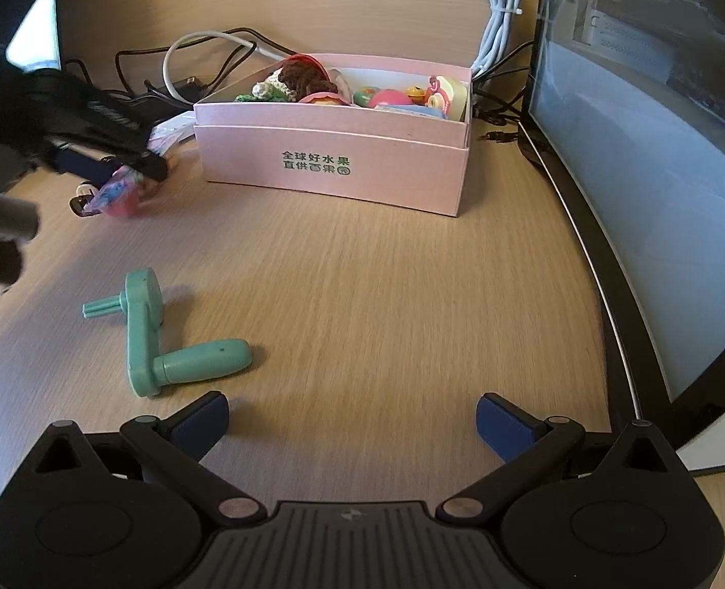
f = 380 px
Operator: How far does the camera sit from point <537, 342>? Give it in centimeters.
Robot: 19.3
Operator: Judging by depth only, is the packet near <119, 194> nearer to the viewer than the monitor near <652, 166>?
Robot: No
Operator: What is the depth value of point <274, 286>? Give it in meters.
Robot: 0.216
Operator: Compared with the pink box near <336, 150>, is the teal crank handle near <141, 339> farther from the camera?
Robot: No
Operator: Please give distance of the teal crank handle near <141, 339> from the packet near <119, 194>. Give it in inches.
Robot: 5.6
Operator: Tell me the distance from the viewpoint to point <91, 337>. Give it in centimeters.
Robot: 18.7
